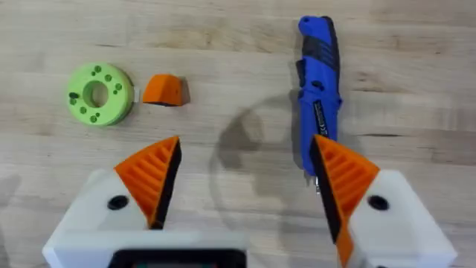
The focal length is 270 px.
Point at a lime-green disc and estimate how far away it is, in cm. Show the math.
Location: (94, 73)
Endpoints: (100, 62), (100, 125)
Apparent span = 125 − 62 = 63 px
Actual span ≈ 8.6 cm
Distance from the camera = focal length × actual span / apparent span = 270 × 8.6 / 63 = 36.9 cm
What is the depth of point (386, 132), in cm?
37.2
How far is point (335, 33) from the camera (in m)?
0.347
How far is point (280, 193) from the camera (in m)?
0.384
